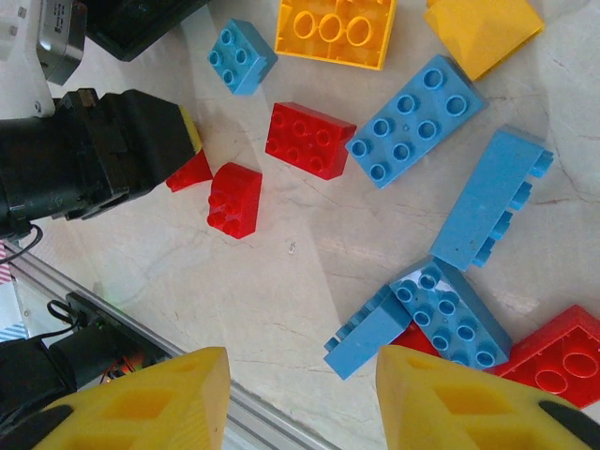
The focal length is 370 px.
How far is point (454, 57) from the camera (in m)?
0.164
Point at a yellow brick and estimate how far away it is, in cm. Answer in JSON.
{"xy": [482, 32], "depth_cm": 15.5}
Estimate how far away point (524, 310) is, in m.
0.193
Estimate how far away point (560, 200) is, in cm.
17.0
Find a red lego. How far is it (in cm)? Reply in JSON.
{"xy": [307, 138], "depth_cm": 21.3}
